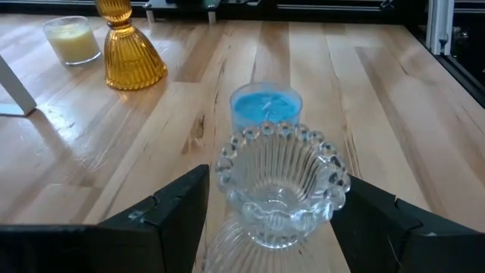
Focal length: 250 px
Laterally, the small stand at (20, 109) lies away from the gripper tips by 9.3 inches left.
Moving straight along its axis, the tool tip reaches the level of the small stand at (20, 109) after 5.6 inches.
